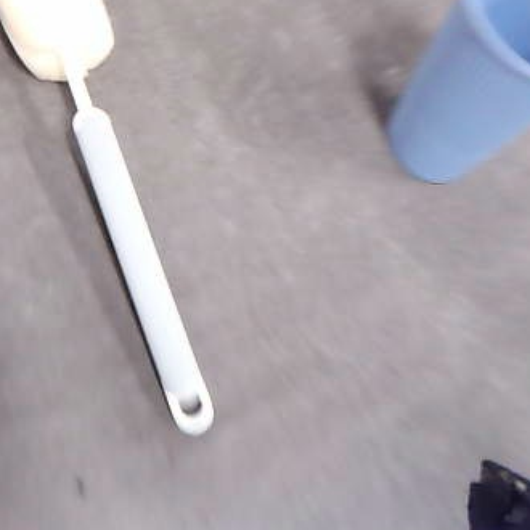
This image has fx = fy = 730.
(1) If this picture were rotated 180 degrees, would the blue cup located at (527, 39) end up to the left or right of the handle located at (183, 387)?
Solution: left
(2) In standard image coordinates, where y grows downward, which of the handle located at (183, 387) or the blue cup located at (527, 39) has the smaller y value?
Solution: the blue cup
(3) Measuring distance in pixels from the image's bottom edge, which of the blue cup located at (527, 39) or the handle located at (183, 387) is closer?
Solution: the handle
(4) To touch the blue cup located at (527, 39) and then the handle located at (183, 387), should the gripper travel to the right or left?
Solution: left
